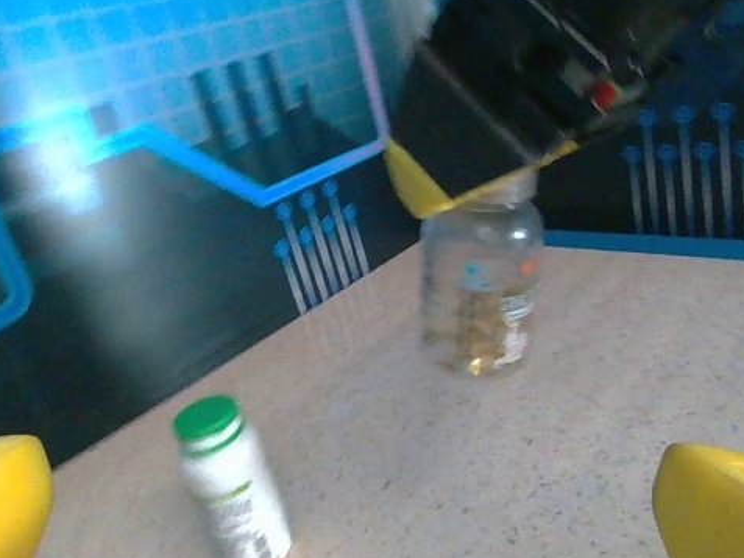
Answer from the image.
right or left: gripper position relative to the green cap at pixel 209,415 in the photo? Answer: Right.
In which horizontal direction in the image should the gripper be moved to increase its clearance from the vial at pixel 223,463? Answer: Right.
